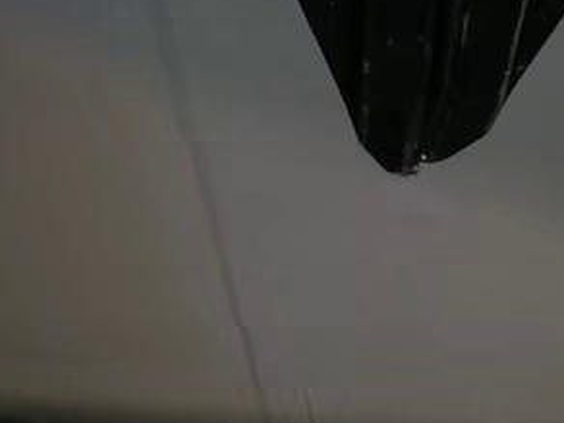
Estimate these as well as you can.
Quick one: depth of the surface at (182, 126)? [centimeters] Tell me briefly.
Approximately 88.3 cm.
Quick one: depth of the surface at (522, 253)? [centimeters] Tell me briefly.
Approximately 82.8 cm.
Quick one: depth of the surface at (460, 53)? [centimeters] Tell me briefly.
Approximately 8.1 cm.
Quick one: depth of the surface at (317, 14)? [centimeters] Tell me briefly.
Approximately 8.4 cm.
Quick one: depth of the surface at (203, 103)? [centimeters] Tell me briefly.
Approximately 86.5 cm.
Quick one: depth of the surface at (400, 136)? [centimeters] Tell me briefly.
Approximately 9.4 cm.
Distance from the surface at (460, 53) to the surface at (522, 253)? [centimeters] Tell me briefly.
78.9 cm
